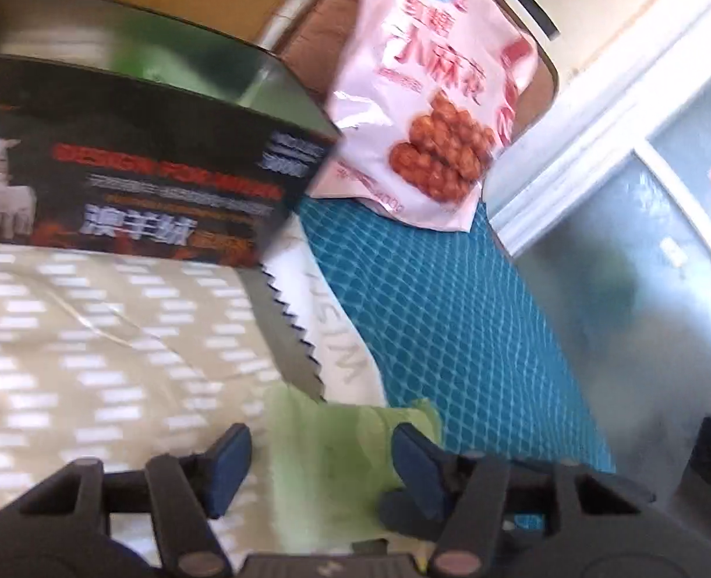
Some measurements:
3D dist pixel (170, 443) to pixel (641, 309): 21.1 inches
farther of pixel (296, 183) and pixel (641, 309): pixel (641, 309)
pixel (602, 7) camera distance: 15.6 inches
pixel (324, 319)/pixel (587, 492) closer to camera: pixel (587, 492)
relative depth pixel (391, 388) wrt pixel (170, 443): 3.5 inches
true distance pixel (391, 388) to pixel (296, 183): 4.5 inches
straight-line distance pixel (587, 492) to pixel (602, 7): 22.7 inches
